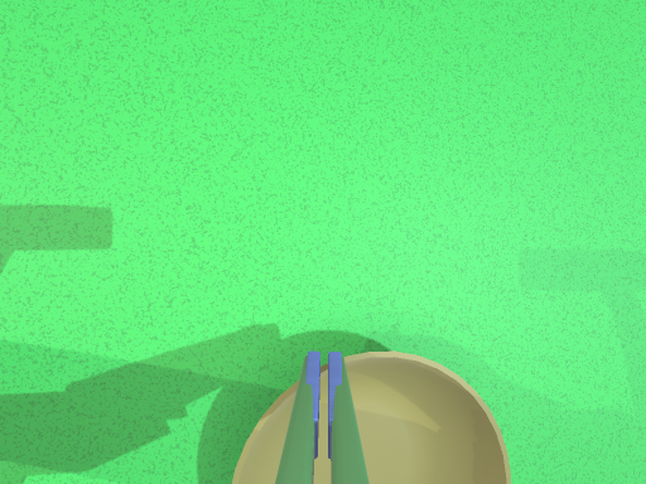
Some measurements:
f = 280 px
The distance from the camera to pixel (x=449, y=417) is 17.1 cm.
The depth of the bowl at pixel (x=396, y=426) is 18.0 cm.
Straight-line distance, the bowl at pixel (x=396, y=426) to pixel (x=93, y=436): 18.2 cm.
Comparing pixel (x=56, y=314) and pixel (x=572, y=64), the more distant object is pixel (x=572, y=64).
The range from the camera to pixel (x=439, y=103) is 19.7 cm.
Along the camera's viewing axis, pixel (x=528, y=44) is 20.9 cm out.
In camera coordinates, pixel (x=422, y=174) has a depth of 19.3 cm.
In this image, the depth of pixel (x=93, y=436) is roughly 16.0 cm.
